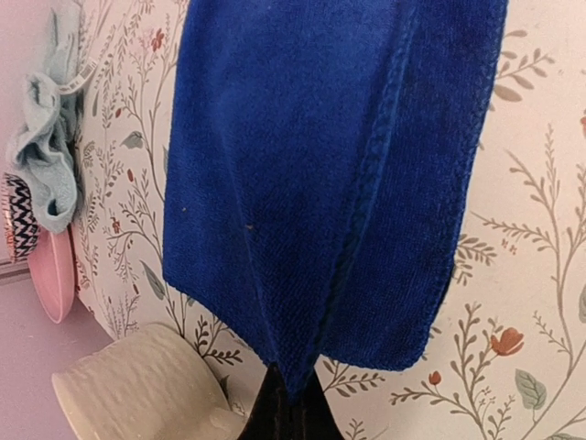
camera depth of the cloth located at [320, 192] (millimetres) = 117
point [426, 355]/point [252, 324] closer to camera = point [426, 355]
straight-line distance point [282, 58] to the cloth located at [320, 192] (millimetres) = 58
